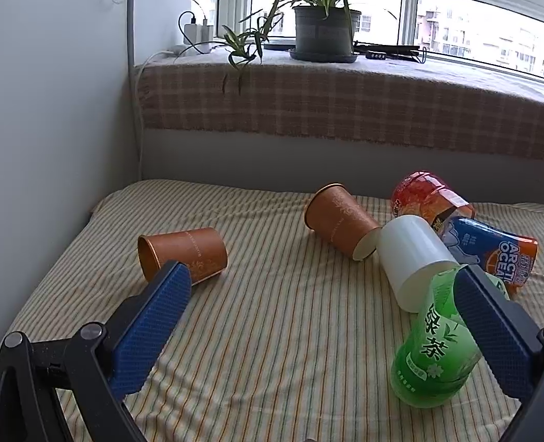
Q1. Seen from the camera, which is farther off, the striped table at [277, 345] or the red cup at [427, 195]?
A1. red cup

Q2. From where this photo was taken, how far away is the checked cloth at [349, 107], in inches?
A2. 20.6

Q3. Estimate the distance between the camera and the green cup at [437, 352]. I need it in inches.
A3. 7.0

